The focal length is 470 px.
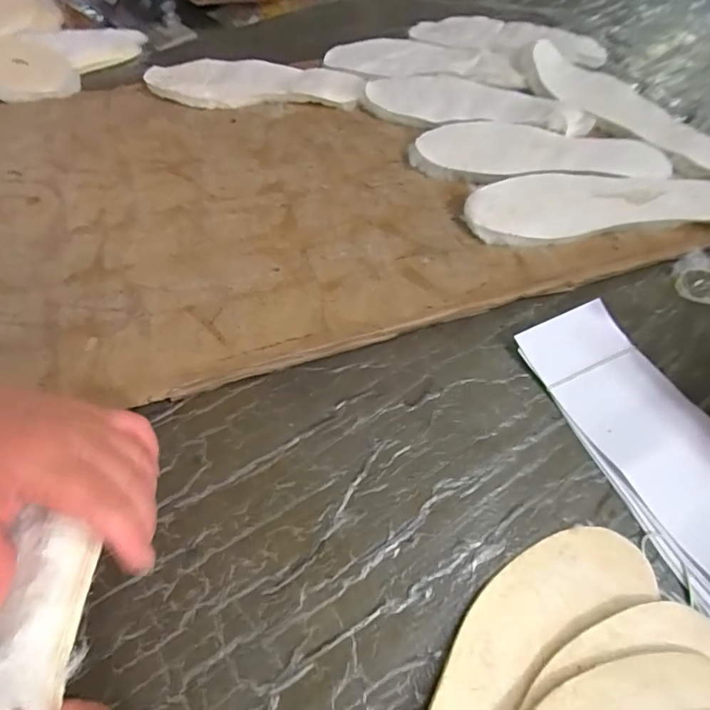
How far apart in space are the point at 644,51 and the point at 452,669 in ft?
2.64

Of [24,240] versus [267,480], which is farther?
[24,240]

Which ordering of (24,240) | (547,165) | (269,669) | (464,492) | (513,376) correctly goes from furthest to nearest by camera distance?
(547,165)
(24,240)
(513,376)
(464,492)
(269,669)

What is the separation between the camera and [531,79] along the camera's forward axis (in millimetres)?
590

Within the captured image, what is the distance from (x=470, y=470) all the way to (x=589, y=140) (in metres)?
0.42

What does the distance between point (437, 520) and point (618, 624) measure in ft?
0.39

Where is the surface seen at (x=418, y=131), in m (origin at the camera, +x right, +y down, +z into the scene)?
(0.077, -0.268, 0.563)

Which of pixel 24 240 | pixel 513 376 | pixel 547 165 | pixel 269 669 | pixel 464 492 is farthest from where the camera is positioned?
pixel 547 165

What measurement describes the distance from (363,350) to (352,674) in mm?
231

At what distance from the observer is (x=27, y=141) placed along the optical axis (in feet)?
1.78

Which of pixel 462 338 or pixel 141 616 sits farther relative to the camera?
pixel 462 338

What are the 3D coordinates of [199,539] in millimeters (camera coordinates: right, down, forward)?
(-107, 127, 321)

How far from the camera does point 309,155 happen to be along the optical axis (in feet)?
1.79

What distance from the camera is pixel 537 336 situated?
1.312 feet

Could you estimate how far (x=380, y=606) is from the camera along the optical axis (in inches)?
11.77

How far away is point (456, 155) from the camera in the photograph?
0.51 metres

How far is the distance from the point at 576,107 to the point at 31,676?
0.70 metres

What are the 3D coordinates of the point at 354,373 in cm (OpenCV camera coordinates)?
(0.0, 1.6, 39.7)

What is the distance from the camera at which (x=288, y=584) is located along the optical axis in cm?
30.7

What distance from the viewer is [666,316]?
0.43 metres

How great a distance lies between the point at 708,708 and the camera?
249 millimetres

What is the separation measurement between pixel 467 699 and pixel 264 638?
123mm

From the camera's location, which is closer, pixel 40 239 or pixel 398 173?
pixel 40 239
